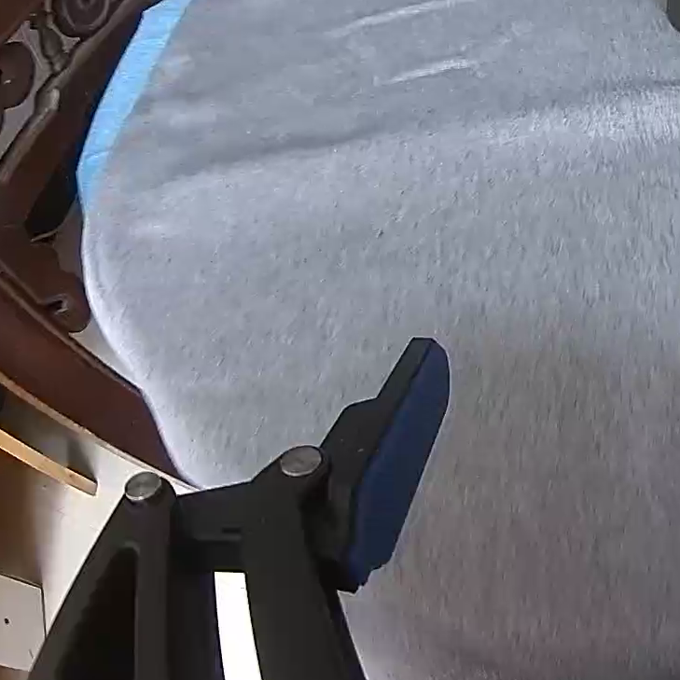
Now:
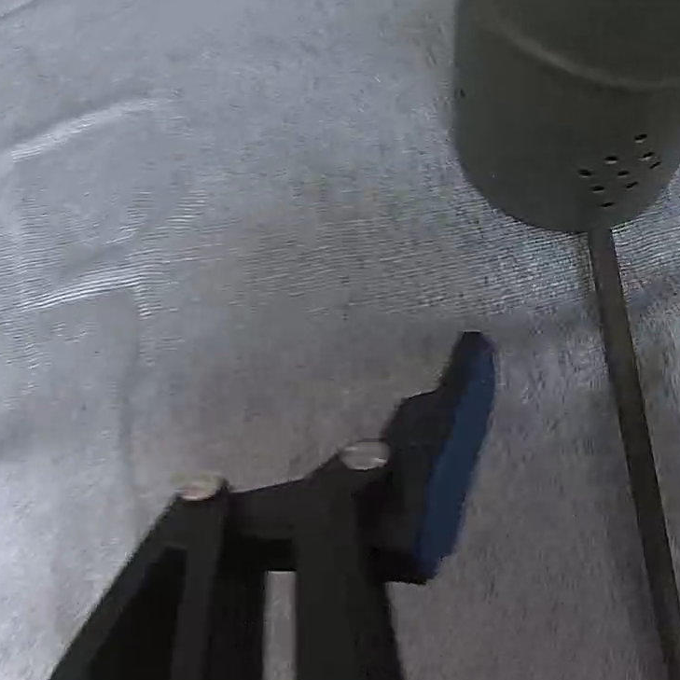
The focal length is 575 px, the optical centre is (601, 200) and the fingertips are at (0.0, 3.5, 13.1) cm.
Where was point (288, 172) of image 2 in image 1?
[570, 24]
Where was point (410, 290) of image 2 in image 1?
[647, 66]
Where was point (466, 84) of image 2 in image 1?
out of view
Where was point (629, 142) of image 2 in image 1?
out of view
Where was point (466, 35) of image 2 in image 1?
out of view
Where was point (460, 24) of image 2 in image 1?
out of view
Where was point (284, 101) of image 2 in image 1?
out of view
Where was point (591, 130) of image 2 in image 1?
out of view
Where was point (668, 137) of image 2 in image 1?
out of view
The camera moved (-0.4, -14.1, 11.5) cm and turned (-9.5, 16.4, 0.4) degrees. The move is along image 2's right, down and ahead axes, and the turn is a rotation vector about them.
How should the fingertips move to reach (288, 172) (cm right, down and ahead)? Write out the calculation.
Same point in image 1: (570, 24)
Lens distortion: large, but it has little effect on this depth
With the camera's turn undone = (570, 24) rotated by (9.5, -16.4, -0.4) degrees = (387, -102)
Parallax in y = -102 − 172 = -274 px
Pixels from centre = -102 − 200 = -302 px
Depth = (focal length × move down − pixels from centre × move ahead) ÷ parallax = (575 × (-14.1) − (-302) × 11.5) ÷ (-274) = (-8107.5 − (-3473)) ÷ (-274) = -4634.5 ÷ (-274) = 16.9 cm
Right of the camera ≈ -10.3 cm
Down from the camera ≈ -1.0 cm
Offset = (right, down, depth) − fingertips = (-10.3, -1.0, 16.9) − (0.0, 3.5, 13.1) = (-10.3, -4.5, 3.8) cm
Between the fingers? no
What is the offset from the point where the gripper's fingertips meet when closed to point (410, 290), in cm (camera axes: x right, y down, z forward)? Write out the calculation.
Same point in image 1: (647, 66)
Lens distortion: small
With the camera's turn undone = (647, 66) rotated by (9.5, -16.4, -0.4) degrees = (477, -44)
Parallax in y = -44 − 290 = -334 px
Pixels from centre = -44 − 200 = -244 px
Depth = (focal length × move down − pixels from centre × move ahead) ÷ parallax = (575 × (-14.1) − (-244) × 11.5) ÷ (-334) = (-8107.5 − (-2806)) ÷ (-334) = -5301.5 ÷ (-334) = 15.9 cm
Right of the camera ≈ -5.5 cm
Down from the camera ≈ 2.6 cm
Offset = (right, down, depth) − fingertips = (-5.5, 2.6, 15.9) − (0.0, 3.5, 13.1) = (-5.5, -0.9, 2.8) cm
Between the fingers? no
